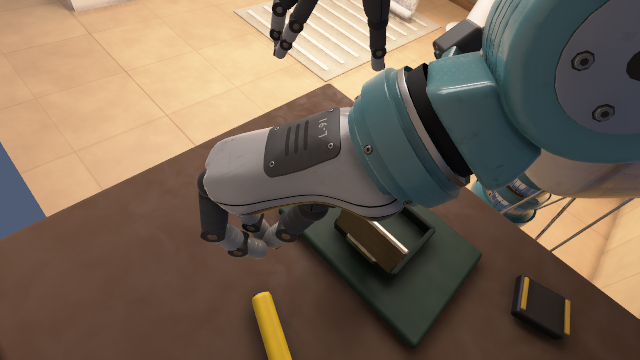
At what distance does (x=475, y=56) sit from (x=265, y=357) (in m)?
0.343

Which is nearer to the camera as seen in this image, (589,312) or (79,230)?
(79,230)

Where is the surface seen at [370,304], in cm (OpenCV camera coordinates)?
(6.1, 14.9, 39.2)

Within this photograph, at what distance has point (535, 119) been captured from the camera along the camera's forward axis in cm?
10.2

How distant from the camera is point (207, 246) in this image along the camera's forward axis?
0.411m

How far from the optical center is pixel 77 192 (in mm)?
1302

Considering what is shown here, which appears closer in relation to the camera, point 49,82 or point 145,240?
point 145,240

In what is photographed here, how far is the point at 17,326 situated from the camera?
0.326 m

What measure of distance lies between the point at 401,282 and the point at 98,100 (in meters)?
1.777

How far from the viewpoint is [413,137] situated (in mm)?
121

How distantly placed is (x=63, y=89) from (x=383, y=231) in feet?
6.260

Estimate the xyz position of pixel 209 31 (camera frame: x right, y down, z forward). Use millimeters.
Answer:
(-727, -977, 2148)

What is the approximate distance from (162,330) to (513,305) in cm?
42.9

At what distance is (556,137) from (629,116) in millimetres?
18

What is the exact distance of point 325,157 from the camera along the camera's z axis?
147 mm

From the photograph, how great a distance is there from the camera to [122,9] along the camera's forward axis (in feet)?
6.969

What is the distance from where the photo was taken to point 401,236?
45.3 centimetres

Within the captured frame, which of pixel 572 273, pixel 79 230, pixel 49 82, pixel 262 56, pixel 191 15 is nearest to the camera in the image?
pixel 79 230

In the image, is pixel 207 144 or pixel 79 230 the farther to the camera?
pixel 207 144

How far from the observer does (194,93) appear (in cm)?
176.7

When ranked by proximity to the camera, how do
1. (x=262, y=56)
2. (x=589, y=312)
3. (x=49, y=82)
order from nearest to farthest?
(x=589, y=312) → (x=49, y=82) → (x=262, y=56)

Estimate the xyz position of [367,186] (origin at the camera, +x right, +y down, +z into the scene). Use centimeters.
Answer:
(2.1, 0.3, 14.3)

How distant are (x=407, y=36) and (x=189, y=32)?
1609mm
